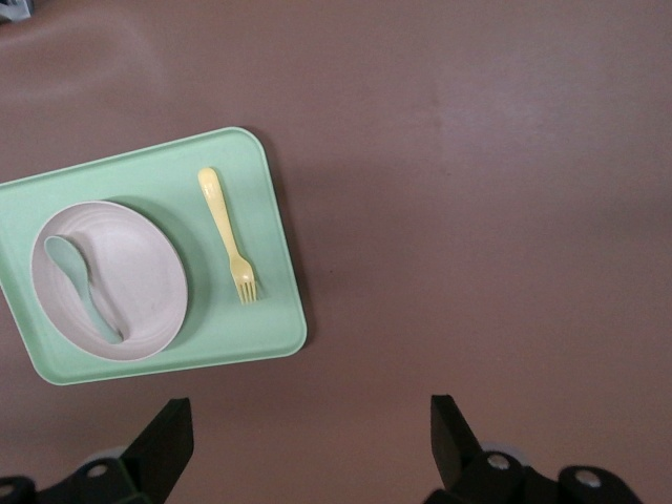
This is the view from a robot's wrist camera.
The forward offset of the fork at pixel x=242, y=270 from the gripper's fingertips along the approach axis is 31 centimetres.
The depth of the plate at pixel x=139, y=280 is 49 centimetres.
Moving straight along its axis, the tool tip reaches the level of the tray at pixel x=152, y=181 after 31 centimetres.
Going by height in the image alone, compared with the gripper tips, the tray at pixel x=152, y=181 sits higher.
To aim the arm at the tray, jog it 20 centimetres to the left and 11 centimetres up.
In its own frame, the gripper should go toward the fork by 10 centimetres to the left and 1 centimetre up.
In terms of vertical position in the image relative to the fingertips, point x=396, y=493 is further down.
